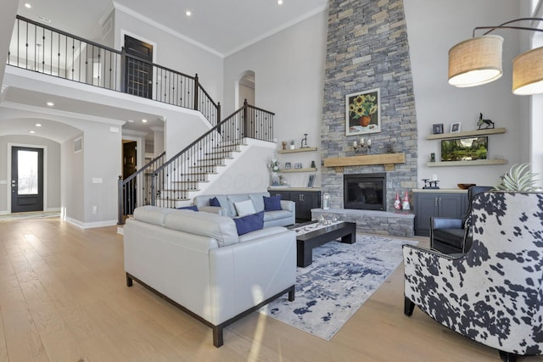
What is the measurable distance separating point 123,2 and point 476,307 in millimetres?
8966

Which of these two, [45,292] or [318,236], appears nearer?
[45,292]

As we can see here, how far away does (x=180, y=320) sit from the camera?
204cm

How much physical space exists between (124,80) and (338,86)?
16.8 feet

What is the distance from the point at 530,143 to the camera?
3.83 m

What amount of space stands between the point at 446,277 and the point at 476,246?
0.29 meters

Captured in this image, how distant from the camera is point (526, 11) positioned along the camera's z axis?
4.15 metres

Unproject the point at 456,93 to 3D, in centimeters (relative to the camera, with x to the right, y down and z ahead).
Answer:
(375, -177, 519)

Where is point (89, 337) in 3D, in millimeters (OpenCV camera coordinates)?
(-1282, 1106, 1808)

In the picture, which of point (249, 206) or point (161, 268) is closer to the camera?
point (161, 268)

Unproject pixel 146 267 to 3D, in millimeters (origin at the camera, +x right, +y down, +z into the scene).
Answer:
(-1165, 806, 2389)

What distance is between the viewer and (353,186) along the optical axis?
634 cm

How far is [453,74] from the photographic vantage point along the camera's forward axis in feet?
7.14

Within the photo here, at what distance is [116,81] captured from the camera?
6.71m

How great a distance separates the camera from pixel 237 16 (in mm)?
7469

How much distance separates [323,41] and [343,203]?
4.51 meters

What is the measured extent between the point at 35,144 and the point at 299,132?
964cm

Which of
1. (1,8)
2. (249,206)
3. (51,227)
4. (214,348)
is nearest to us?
(214,348)

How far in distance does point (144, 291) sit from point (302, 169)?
5.31 meters

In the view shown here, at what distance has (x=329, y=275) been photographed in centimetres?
301

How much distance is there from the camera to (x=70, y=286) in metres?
2.73

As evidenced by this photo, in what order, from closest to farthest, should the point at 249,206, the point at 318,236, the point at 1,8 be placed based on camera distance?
the point at 1,8 → the point at 318,236 → the point at 249,206

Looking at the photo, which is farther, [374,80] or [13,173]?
[13,173]
